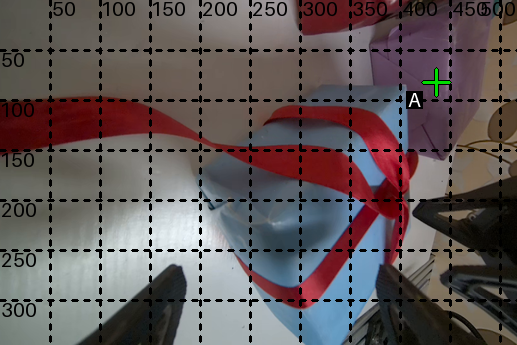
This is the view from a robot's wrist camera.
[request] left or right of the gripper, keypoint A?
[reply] right
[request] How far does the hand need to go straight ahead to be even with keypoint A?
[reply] ~5.8 inches
